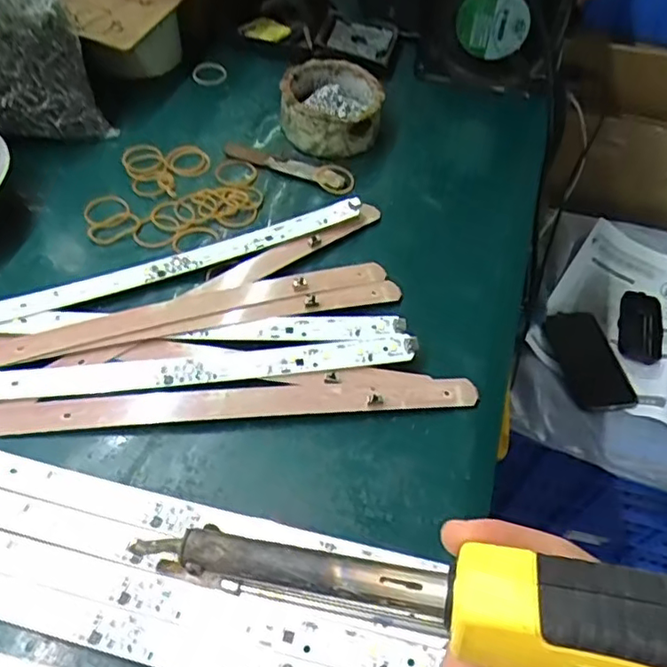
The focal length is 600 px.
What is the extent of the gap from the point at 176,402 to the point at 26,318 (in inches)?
4.50

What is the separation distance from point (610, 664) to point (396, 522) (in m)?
0.154

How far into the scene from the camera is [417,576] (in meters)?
0.182

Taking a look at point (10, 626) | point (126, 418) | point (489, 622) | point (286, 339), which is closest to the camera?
point (489, 622)

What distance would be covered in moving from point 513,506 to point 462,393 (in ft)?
2.326

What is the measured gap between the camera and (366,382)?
34.9 cm

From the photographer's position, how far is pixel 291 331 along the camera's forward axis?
36.9 centimetres

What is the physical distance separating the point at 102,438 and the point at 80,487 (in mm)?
30

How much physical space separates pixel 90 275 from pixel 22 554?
18.6 cm

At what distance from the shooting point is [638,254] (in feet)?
3.239

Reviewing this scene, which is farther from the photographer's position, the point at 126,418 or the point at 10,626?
the point at 126,418

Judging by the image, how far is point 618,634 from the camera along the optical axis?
0.156 metres

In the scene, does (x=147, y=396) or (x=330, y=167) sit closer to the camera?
(x=147, y=396)

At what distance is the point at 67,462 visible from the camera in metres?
0.315

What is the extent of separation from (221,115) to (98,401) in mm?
295

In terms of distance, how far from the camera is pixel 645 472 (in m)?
0.758

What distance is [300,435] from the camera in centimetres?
33.4

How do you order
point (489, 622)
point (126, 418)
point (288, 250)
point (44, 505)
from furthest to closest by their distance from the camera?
point (288, 250) > point (126, 418) > point (44, 505) > point (489, 622)

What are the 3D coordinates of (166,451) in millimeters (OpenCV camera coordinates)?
(-90, 63, 325)

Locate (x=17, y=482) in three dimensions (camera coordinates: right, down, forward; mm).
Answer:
(-161, 76, 306)

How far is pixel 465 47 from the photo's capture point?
0.592 metres

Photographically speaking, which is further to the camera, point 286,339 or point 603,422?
point 603,422

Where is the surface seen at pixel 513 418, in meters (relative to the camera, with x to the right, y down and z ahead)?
(0.231, 0.109, 0.775)
